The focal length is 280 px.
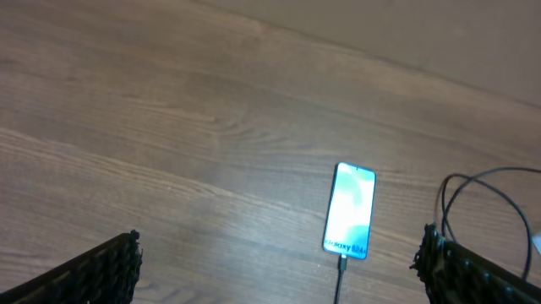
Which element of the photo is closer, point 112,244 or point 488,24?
point 112,244

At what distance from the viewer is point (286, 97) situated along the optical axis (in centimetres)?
54.4

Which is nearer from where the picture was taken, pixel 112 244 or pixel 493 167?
pixel 112 244

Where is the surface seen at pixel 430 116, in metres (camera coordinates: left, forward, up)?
(-0.340, 0.582, 0.076)

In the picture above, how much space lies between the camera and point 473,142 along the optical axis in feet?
1.893

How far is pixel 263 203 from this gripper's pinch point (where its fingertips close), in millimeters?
374

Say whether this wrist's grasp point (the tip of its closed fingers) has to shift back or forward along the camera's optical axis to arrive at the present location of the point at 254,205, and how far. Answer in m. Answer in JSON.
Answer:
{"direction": "forward", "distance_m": 0.366}

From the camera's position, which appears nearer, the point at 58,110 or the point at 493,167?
the point at 58,110

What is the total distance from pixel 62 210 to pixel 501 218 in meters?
0.772

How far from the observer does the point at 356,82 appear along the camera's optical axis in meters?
0.583

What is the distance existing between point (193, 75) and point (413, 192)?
0.475 m

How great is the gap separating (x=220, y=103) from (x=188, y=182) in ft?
0.526

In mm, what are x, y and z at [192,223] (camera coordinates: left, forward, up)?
(126, 436, -113)

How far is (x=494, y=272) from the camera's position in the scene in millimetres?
66

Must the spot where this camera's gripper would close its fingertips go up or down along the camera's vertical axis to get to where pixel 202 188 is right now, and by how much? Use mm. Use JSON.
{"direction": "down", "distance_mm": 27}

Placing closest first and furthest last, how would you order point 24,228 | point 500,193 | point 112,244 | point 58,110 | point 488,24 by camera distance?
point 112,244 → point 24,228 → point 58,110 → point 488,24 → point 500,193

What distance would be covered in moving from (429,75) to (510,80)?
0.163 m

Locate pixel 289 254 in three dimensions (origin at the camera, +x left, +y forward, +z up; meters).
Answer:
(-0.029, 0.443, -0.165)

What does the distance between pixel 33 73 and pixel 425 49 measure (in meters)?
0.754

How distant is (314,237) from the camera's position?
458 mm

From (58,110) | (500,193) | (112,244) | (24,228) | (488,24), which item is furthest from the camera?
(500,193)

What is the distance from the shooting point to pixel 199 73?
1.746 feet

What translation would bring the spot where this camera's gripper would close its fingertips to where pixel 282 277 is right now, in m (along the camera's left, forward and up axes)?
(-0.019, 0.335, -0.163)

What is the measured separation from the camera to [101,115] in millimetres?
473

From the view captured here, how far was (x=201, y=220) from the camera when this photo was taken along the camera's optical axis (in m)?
0.440

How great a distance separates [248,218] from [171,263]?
5.26 inches

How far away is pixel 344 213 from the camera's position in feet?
1.552
